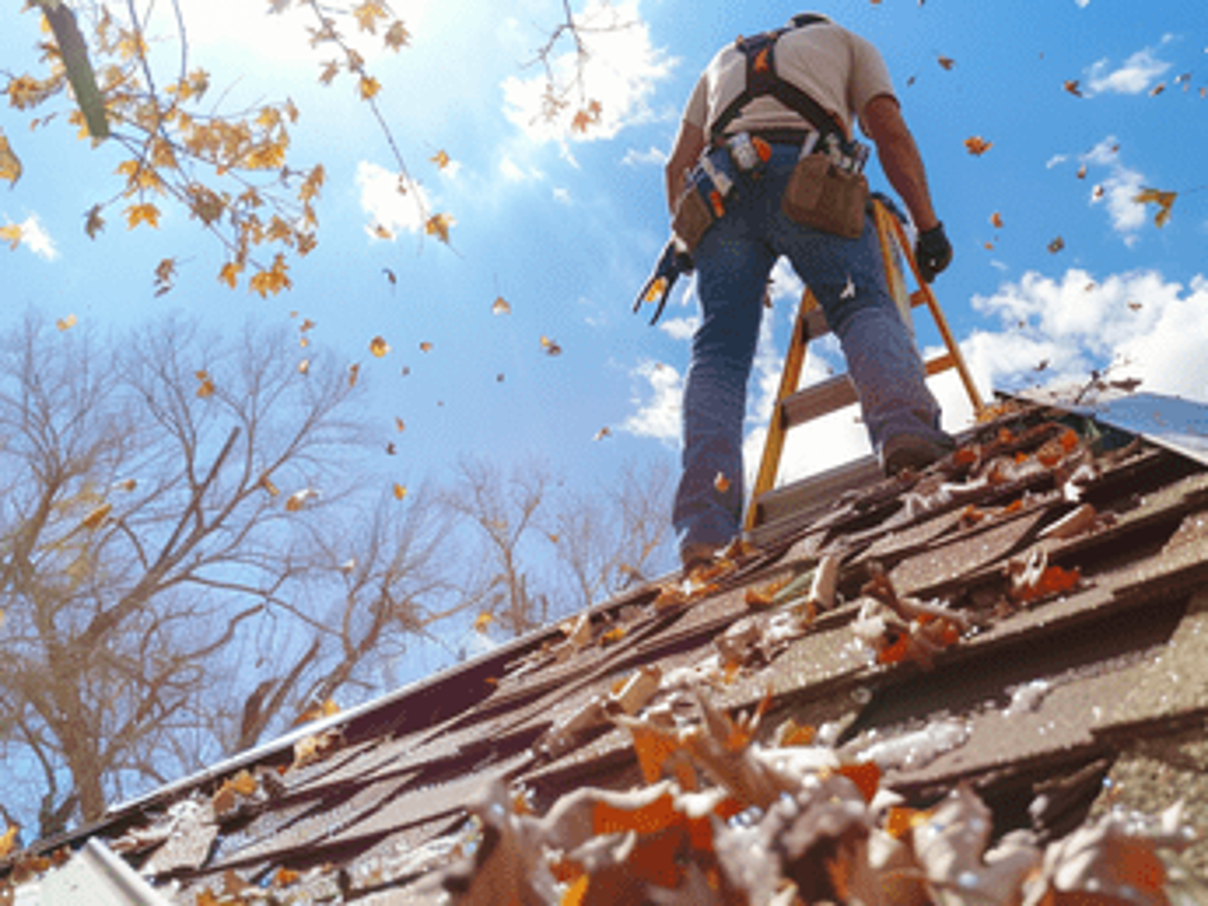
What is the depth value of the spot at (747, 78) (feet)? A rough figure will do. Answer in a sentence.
The estimated depth of the spot at (747, 78) from the camera is 9 feet.

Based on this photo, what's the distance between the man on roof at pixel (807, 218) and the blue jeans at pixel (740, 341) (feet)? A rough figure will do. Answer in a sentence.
As the crow flies, the man on roof at pixel (807, 218) to the blue jeans at pixel (740, 341) is 1 foot.

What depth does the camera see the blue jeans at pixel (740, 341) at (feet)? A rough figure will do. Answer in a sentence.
Measured from the camera, the blue jeans at pixel (740, 341) are 9 feet away.

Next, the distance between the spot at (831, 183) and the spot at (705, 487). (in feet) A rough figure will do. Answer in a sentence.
The actual distance between the spot at (831, 183) and the spot at (705, 487) is close to 3 feet.

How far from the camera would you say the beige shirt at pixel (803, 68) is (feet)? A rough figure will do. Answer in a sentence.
The camera's distance to the beige shirt at pixel (803, 68) comes out to 9 feet.

